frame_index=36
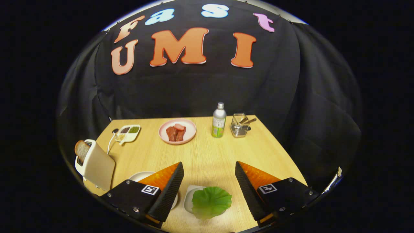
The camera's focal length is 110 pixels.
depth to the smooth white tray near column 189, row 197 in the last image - 244mm
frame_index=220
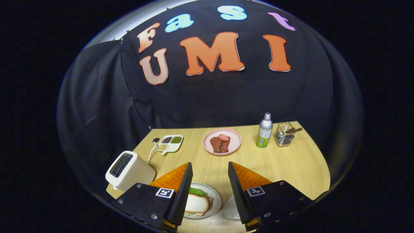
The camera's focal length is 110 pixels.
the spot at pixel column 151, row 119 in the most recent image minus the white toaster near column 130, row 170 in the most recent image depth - 660mm
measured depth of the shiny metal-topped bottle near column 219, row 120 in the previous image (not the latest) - 474mm
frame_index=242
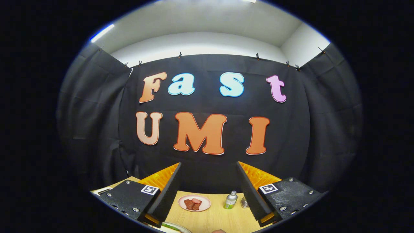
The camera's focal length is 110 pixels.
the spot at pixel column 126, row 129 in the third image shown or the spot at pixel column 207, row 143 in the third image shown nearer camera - The spot at pixel column 207, row 143 in the third image shown
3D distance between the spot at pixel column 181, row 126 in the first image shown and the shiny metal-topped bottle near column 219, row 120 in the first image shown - 216mm
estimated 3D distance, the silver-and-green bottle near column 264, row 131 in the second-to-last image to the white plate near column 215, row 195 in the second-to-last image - 351mm
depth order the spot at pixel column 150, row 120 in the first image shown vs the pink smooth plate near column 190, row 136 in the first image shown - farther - The spot at pixel column 150, row 120 in the first image shown
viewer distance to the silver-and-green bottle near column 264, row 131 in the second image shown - 402mm
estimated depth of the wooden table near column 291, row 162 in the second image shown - 331mm
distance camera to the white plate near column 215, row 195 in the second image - 281mm
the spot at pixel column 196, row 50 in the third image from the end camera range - 471mm
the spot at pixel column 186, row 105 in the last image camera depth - 747mm
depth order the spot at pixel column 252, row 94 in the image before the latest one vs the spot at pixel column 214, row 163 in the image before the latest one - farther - The spot at pixel column 252, row 94 in the image before the latest one
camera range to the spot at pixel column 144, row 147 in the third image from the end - 437mm
